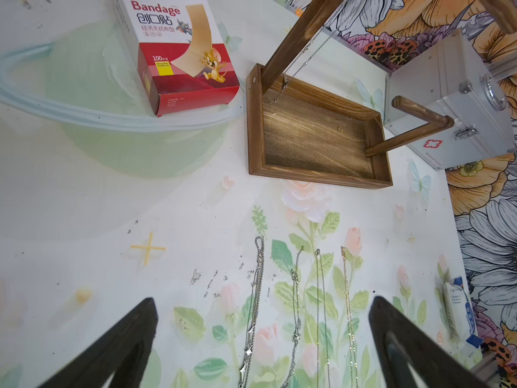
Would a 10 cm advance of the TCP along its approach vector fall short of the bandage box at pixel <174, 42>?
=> Yep.
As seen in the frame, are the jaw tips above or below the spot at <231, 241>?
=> In the frame, the jaw tips are below the spot at <231, 241>.
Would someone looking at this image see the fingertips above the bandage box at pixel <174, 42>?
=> Nope.
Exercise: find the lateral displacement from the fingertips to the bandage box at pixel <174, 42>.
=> That's 10.5 cm left.
